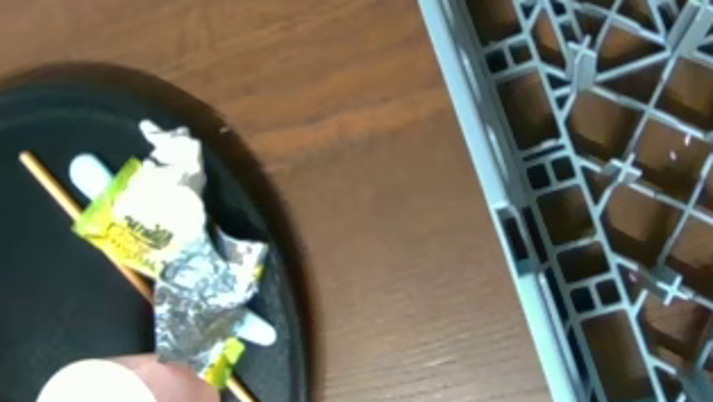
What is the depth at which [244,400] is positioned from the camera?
440mm

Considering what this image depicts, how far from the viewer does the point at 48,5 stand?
499 millimetres

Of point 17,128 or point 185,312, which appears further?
point 17,128

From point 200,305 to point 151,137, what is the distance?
0.102 m

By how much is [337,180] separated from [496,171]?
0.138 m

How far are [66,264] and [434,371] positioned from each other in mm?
245

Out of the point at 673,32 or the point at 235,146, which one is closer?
the point at 673,32

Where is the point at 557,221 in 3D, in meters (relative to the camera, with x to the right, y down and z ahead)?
(0.106, 0.010, 0.390)

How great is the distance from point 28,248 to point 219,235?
154 millimetres

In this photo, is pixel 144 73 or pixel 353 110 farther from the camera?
pixel 144 73

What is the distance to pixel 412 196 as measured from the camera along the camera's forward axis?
42.6 centimetres

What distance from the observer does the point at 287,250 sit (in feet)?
1.460

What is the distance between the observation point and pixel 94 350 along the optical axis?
476 mm

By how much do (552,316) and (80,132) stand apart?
0.325 meters

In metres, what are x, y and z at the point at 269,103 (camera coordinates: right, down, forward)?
(-0.054, -0.060, 0.452)

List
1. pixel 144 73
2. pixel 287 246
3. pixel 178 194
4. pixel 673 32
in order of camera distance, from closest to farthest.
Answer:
pixel 673 32, pixel 178 194, pixel 287 246, pixel 144 73

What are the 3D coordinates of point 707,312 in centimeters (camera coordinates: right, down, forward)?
(17.6, 5.6, 37.2)

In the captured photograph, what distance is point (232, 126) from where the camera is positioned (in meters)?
0.458

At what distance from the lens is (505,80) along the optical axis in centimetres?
39.7

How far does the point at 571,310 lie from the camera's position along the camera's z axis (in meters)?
0.377

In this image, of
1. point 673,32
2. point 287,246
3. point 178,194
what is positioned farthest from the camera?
point 287,246

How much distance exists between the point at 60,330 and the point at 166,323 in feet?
0.346

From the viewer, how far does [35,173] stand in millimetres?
485
